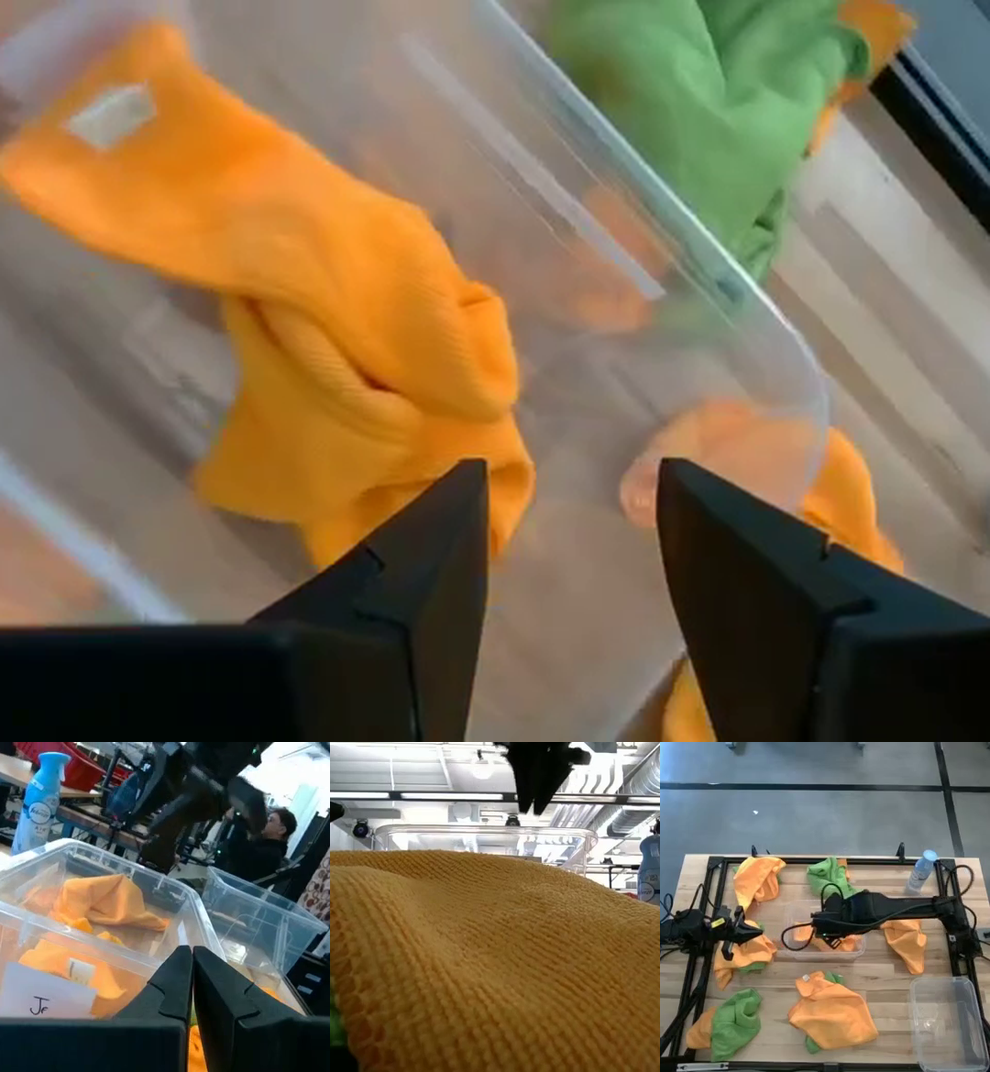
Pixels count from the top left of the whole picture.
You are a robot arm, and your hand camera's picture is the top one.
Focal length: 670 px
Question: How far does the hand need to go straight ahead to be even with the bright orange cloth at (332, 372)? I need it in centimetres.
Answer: 11.1 centimetres.

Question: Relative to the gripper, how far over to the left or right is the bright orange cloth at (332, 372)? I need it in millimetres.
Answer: Roughly 73 millimetres left.

